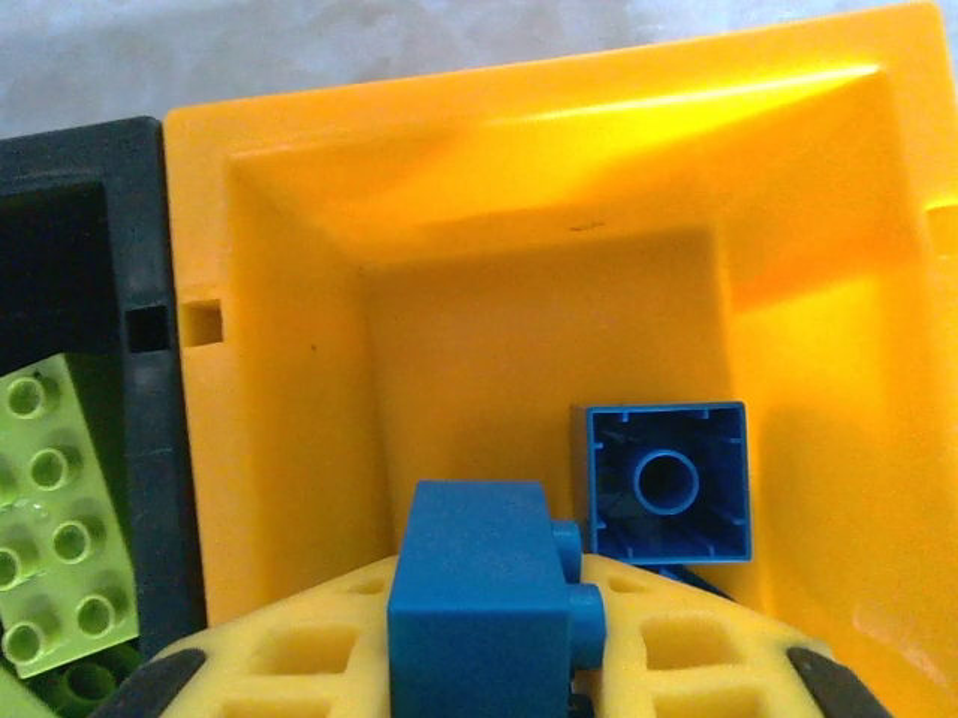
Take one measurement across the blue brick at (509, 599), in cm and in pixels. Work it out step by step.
Physical size ≈ 2.5 cm
Opposite edges: (389, 599), (600, 599)
Size in pixels = 600 - 389 = 211 px
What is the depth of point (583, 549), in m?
0.129
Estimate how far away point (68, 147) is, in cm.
9.5
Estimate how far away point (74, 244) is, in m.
0.118
